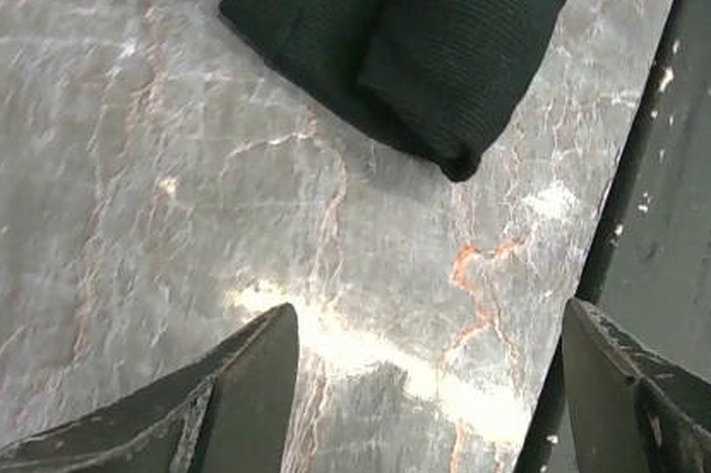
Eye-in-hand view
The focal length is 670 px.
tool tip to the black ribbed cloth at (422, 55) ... 77 mm
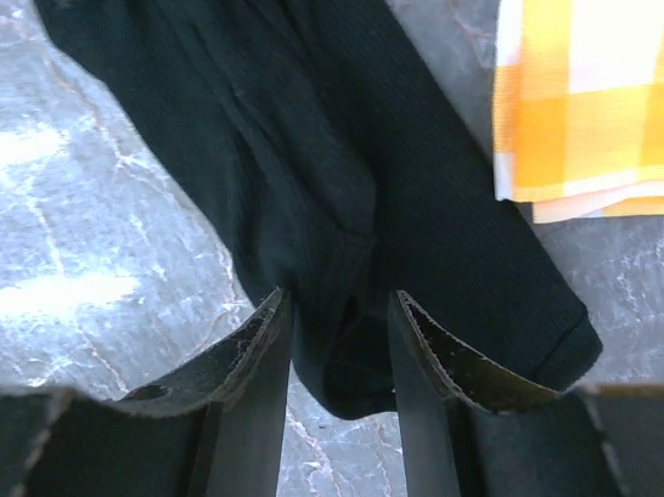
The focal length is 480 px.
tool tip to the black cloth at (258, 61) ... 74 mm
